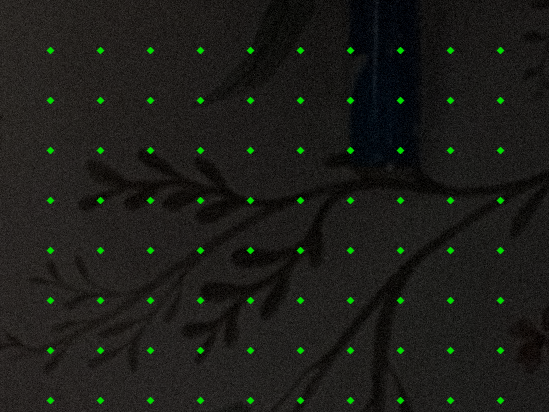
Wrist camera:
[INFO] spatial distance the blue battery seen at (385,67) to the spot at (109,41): 4.4 centimetres
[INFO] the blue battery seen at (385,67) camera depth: 9.6 centimetres
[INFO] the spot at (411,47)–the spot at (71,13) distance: 5.4 centimetres
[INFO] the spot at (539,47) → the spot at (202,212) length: 5.8 centimetres
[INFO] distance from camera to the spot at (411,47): 9.6 centimetres
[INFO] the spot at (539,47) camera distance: 10.0 centimetres
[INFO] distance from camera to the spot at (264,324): 10.7 centimetres
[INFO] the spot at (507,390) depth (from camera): 10.4 centimetres
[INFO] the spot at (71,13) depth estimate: 10.7 centimetres
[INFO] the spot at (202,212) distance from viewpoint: 10.7 centimetres
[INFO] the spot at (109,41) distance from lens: 10.6 centimetres
